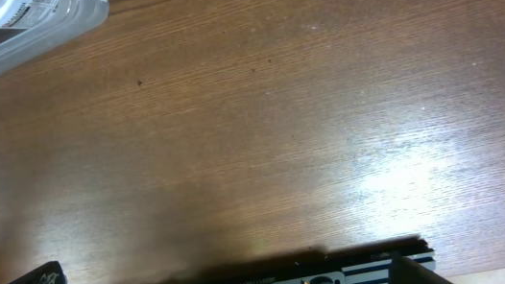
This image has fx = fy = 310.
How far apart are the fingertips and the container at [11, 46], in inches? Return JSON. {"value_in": 13.3}
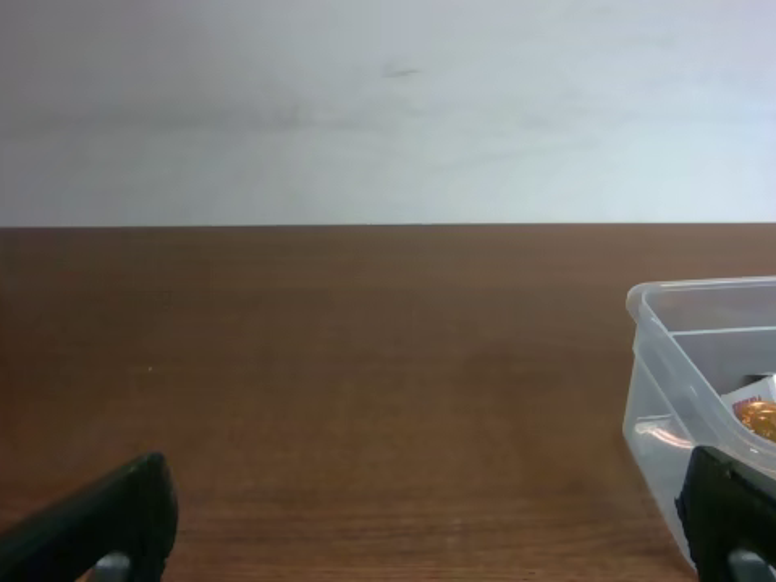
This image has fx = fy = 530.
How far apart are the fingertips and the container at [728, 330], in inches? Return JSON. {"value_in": 10.8}
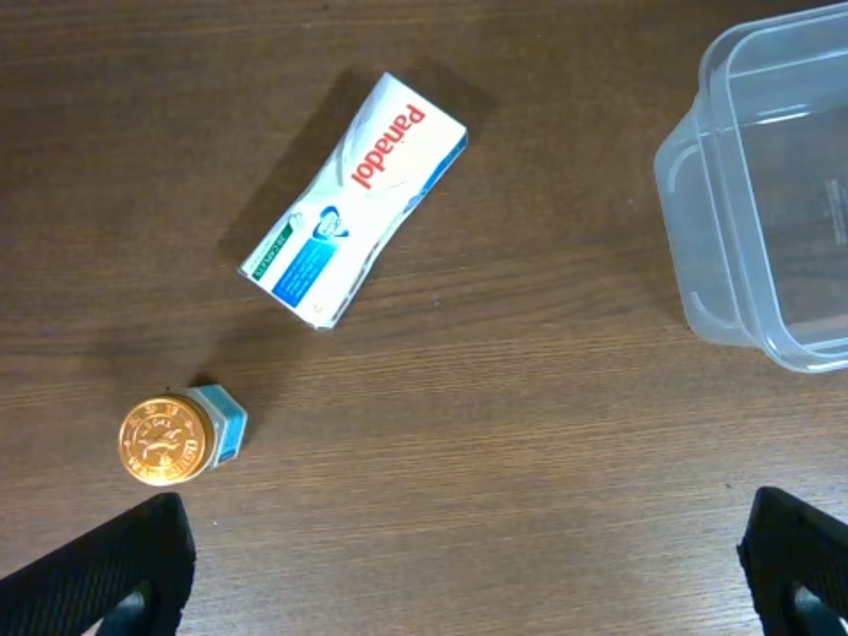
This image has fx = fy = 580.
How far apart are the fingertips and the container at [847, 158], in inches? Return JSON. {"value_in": 12.6}
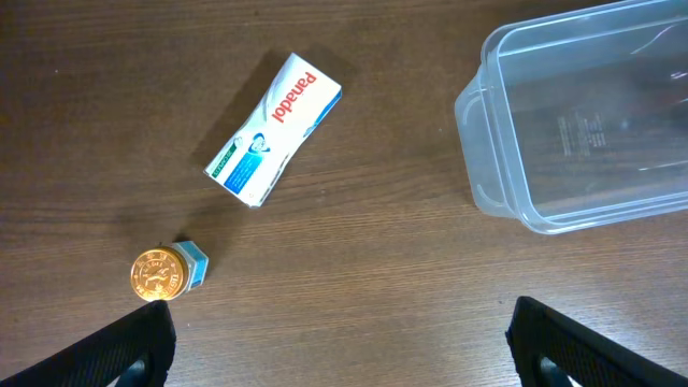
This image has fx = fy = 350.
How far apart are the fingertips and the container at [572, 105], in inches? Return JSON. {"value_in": 12.7}
